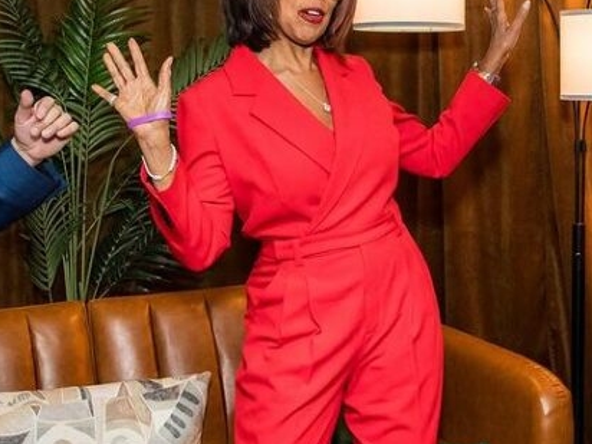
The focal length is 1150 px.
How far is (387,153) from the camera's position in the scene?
2632 mm

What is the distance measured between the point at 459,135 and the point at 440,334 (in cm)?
59

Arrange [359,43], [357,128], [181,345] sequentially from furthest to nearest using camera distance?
[359,43], [181,345], [357,128]

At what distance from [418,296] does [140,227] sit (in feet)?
4.39

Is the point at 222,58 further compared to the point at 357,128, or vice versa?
the point at 222,58

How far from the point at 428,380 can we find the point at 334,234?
0.39 meters

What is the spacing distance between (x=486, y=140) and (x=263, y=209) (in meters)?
1.42

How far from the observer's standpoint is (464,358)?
3062 mm

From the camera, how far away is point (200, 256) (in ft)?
8.16

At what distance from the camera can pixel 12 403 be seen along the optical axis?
9.37ft

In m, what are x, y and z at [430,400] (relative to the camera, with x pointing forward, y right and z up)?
(2.58, 0.30, -0.40)

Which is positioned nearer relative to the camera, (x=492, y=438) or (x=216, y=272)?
(x=492, y=438)

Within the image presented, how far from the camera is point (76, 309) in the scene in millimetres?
3101

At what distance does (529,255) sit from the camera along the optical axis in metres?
3.75

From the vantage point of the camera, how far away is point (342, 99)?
8.59ft

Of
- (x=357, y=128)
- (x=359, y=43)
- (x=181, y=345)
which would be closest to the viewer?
(x=357, y=128)

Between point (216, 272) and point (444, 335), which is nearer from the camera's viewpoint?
point (444, 335)

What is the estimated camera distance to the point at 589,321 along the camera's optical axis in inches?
147

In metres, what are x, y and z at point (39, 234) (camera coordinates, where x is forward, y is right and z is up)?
(3.68, -0.79, -0.04)

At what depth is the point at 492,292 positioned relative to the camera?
12.5 feet

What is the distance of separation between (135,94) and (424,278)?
776mm

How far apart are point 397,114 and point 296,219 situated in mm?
566

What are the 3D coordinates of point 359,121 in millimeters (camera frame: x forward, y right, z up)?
(2605, 146, 229)
